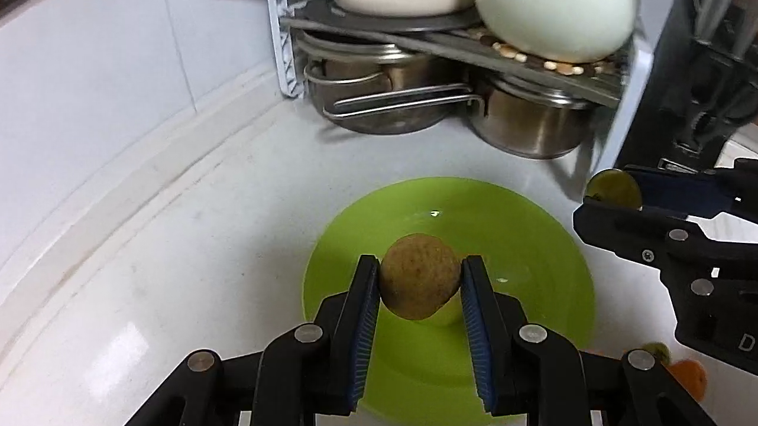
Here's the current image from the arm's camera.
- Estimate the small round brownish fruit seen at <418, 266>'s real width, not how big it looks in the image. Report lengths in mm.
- 25 millimeters.
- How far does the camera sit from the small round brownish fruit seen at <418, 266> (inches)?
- 4.3 inches.
